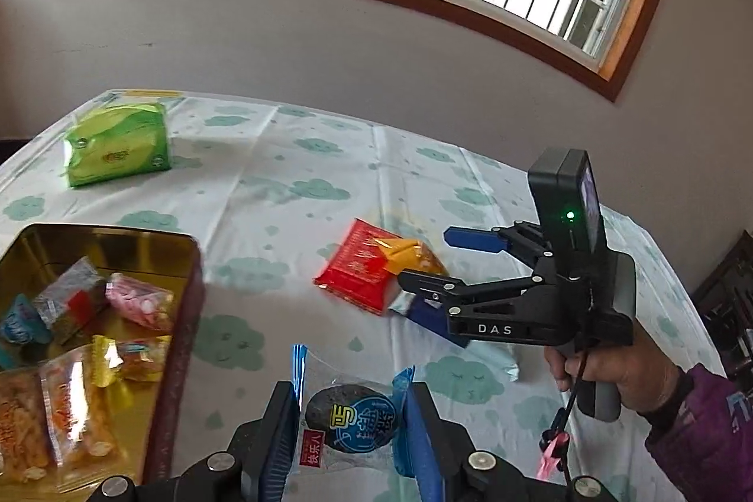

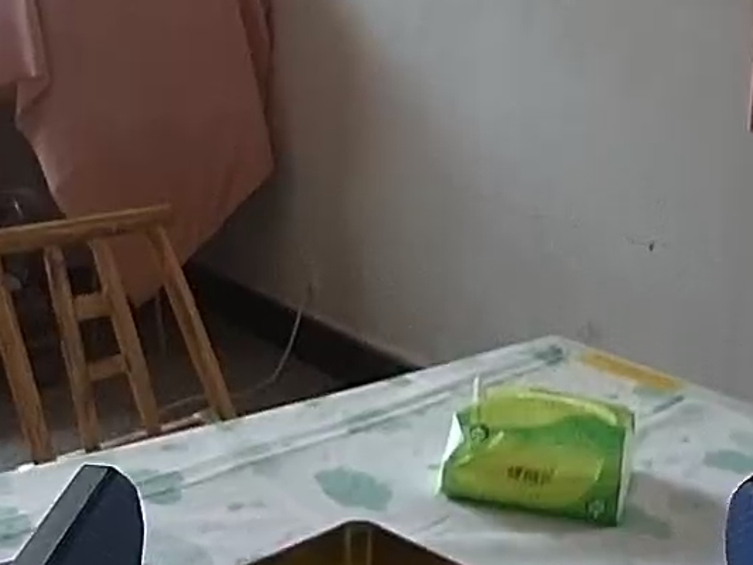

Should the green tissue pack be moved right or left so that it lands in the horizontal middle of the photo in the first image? right
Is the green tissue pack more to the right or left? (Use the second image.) right
